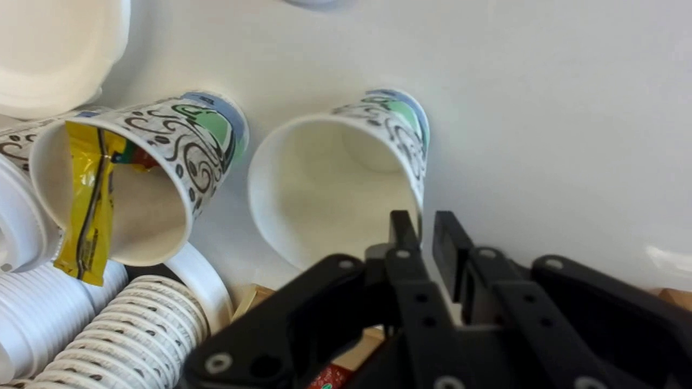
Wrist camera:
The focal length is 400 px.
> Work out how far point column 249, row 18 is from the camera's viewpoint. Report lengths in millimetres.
259 mm.
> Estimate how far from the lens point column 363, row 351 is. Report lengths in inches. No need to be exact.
14 in.
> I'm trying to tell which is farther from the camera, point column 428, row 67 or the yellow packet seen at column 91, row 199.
Point column 428, row 67.
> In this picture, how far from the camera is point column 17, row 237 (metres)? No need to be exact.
0.22 m.
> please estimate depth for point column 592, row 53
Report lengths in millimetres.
235 mm.
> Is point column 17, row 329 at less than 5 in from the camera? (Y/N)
N.
